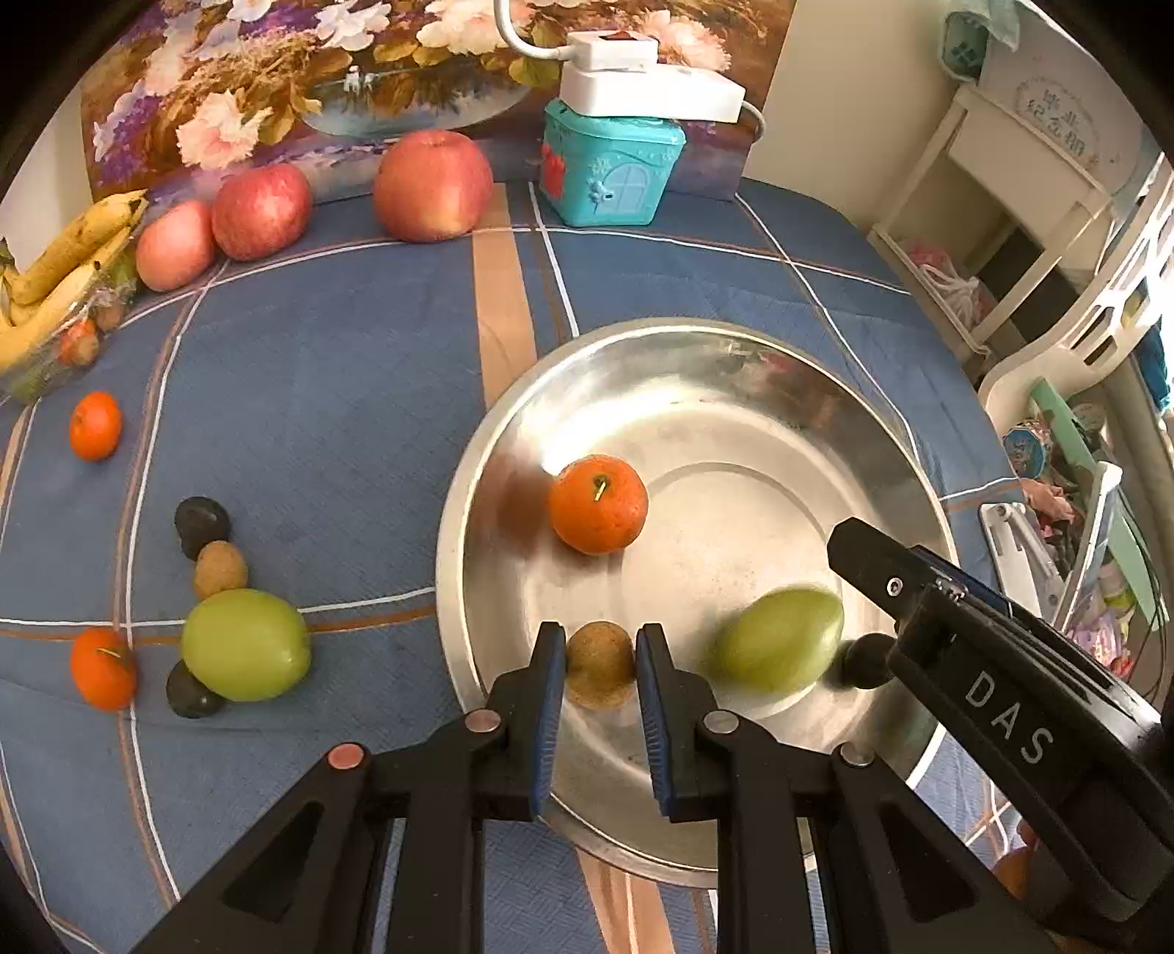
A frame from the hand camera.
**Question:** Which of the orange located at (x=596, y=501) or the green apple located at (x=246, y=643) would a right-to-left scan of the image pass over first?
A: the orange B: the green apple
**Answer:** A

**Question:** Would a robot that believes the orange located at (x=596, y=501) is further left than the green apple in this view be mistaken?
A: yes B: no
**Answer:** A

